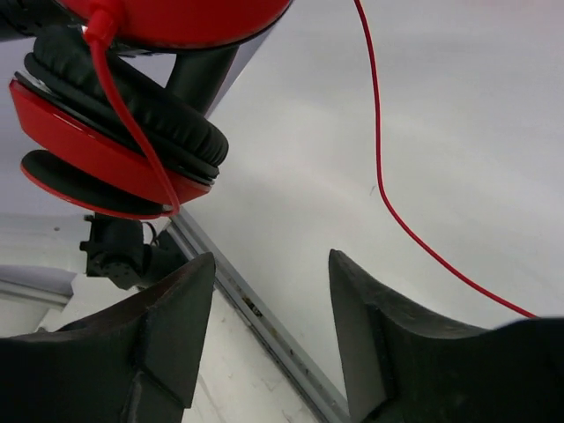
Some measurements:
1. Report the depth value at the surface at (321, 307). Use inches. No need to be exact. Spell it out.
Fifteen inches
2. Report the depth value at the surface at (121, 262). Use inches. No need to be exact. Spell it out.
Eighteen inches
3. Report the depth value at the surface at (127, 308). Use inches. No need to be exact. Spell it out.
Three inches
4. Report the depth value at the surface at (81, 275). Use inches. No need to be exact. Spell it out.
Thirty inches
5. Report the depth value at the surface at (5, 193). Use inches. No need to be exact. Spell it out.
Twenty-five inches
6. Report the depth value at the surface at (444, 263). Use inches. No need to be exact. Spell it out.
Twelve inches
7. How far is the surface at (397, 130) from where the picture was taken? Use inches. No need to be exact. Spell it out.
Sixteen inches
